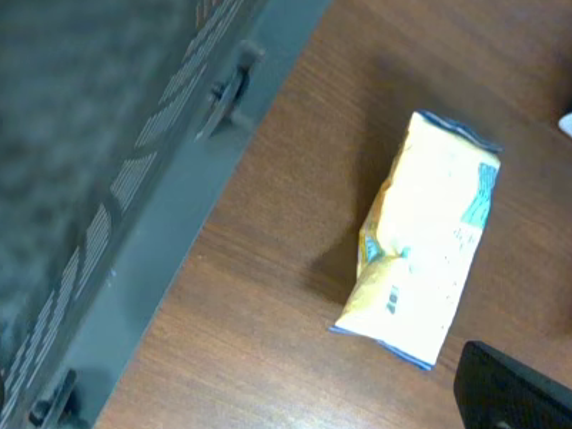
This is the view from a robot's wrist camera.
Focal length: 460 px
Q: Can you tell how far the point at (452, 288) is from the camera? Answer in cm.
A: ~45.3 centimeters
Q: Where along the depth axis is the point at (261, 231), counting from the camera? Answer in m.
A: ~0.419 meters
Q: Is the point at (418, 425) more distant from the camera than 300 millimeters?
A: yep
